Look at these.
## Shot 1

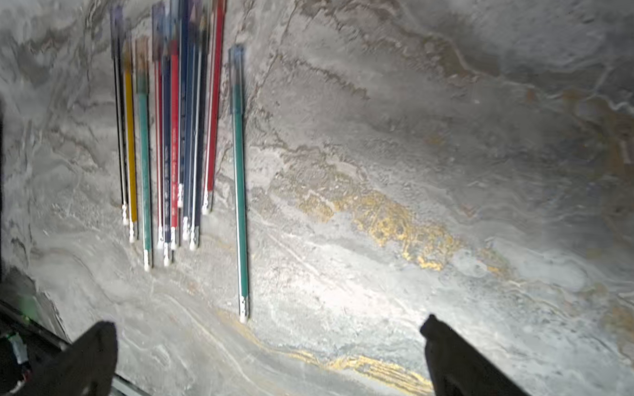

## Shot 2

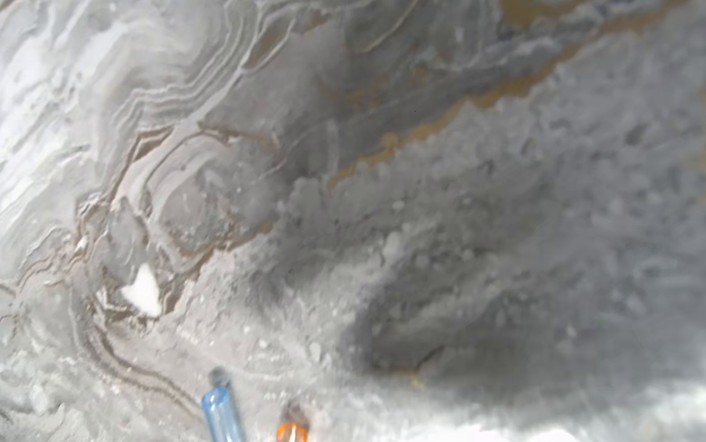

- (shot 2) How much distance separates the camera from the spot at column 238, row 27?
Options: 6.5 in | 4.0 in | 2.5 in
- 4.0 in
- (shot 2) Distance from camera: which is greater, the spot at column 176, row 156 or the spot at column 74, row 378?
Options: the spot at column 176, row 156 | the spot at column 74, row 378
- the spot at column 74, row 378
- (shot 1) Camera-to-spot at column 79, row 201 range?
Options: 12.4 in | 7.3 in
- 12.4 in
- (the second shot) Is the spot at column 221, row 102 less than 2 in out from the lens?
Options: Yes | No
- No
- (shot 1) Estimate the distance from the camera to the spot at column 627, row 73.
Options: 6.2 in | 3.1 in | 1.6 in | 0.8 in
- 6.2 in
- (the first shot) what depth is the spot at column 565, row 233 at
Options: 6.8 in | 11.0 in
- 6.8 in
